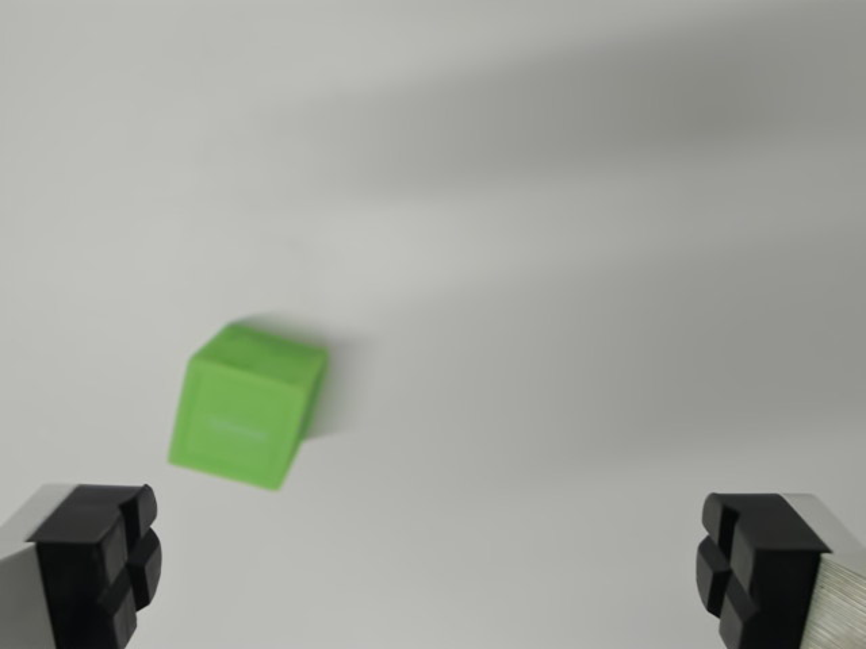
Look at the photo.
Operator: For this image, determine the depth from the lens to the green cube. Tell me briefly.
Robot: 30.9 cm, roughly.
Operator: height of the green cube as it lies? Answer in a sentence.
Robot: Its top is 5.4 cm up.
